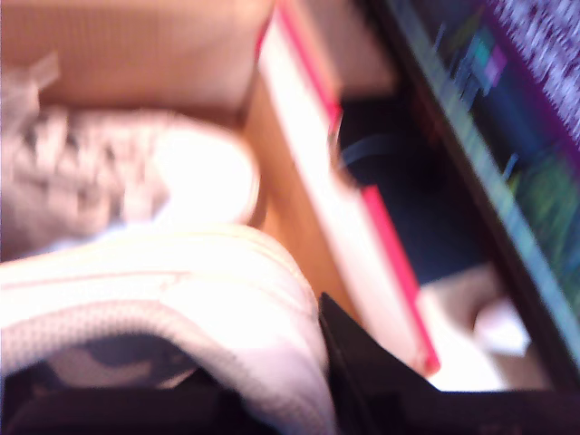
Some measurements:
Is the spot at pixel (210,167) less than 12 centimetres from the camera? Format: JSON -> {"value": false}
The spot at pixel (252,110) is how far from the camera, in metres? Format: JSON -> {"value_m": 0.282}
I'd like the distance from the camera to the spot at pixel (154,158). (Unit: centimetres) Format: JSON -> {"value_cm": 23.2}
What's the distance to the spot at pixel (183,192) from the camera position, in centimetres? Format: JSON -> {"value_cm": 23.5}
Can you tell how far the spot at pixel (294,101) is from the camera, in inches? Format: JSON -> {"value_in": 9.1}
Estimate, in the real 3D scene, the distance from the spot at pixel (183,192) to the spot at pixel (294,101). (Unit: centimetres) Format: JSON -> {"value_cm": 8.1}
